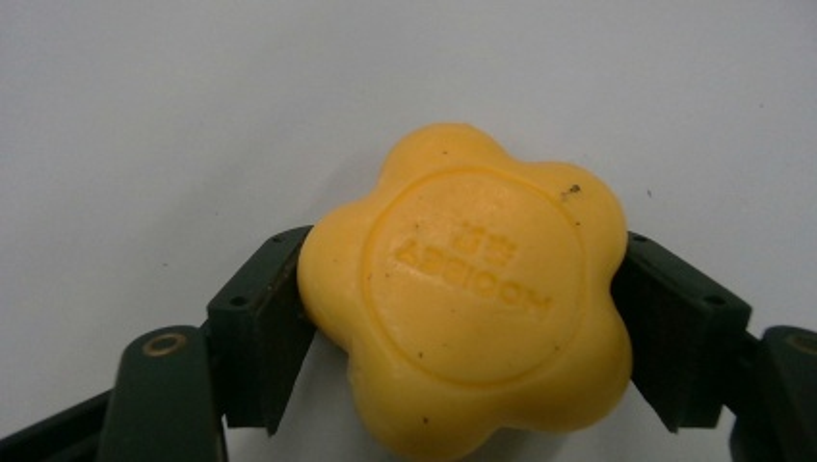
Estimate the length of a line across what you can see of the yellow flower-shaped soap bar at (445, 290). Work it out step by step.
Physical size ≈ 5.6 cm
Opposite edges: (314, 322), (625, 247)
Size in the image = √((625 - 314)² + (322 - 247)²) = 320 px
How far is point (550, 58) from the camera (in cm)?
12.7
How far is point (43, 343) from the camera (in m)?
0.10
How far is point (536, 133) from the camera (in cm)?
12.0
